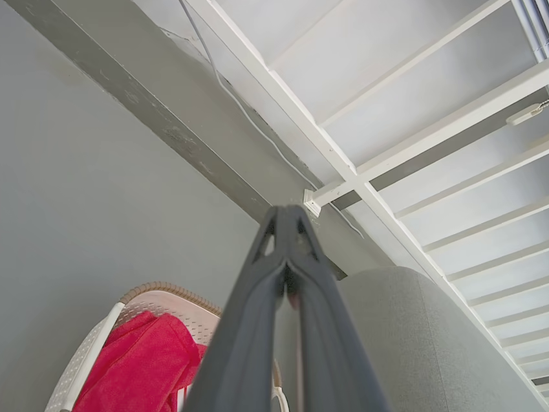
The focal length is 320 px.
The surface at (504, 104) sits 28.0 inches from the camera.
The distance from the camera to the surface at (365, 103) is 39.5 inches.
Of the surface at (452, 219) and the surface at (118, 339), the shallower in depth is the surface at (118, 339).
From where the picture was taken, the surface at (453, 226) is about 46.1 inches away.
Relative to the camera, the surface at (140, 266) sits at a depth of 21.9 inches.
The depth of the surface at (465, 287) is 48.2 inches.
